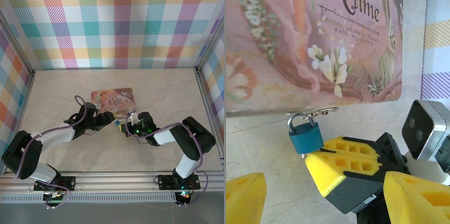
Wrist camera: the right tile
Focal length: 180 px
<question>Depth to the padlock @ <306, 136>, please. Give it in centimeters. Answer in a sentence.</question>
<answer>Along the camera's viewing axis, the padlock @ <306, 136> is 14.2 cm out.</answer>
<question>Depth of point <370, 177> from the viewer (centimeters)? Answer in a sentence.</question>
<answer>The depth of point <370, 177> is 15.3 cm.</answer>
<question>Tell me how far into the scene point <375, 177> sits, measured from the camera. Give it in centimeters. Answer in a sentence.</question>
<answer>In this image, the depth of point <375, 177> is roughly 15.4 cm.</answer>
